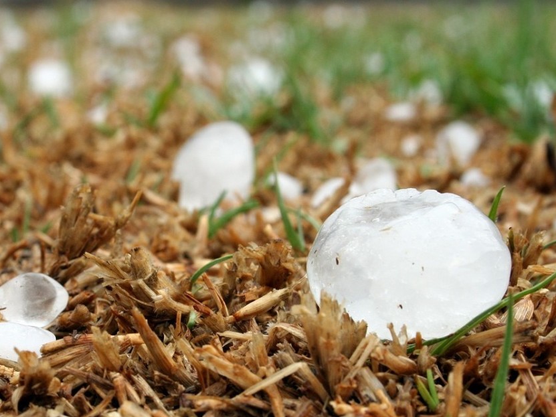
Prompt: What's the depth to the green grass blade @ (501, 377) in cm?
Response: Roughly 20.0 centimeters

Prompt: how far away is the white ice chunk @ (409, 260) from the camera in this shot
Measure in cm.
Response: Roughly 21.4 centimeters

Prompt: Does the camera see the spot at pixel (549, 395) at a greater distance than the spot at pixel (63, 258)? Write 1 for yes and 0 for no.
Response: 0

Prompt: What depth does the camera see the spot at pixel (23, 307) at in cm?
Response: Roughly 24.8 centimeters

